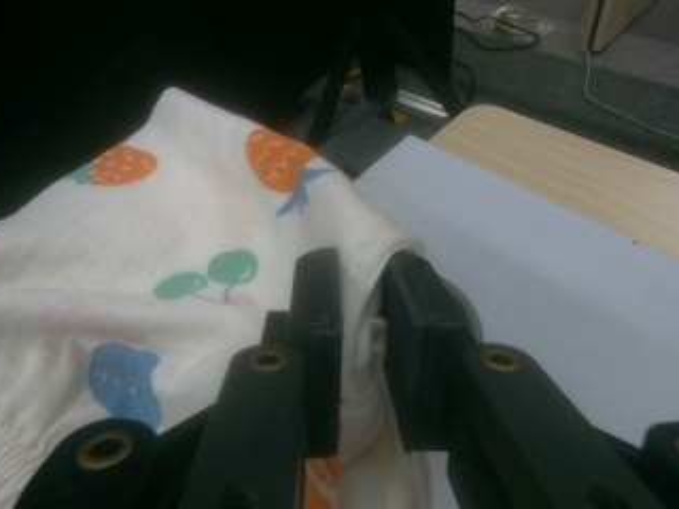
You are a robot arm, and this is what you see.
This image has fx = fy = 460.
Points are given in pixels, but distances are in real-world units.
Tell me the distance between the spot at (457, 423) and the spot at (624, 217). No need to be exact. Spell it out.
fourteen inches

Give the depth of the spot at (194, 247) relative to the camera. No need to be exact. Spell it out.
five inches

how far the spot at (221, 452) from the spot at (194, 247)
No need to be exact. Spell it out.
four inches

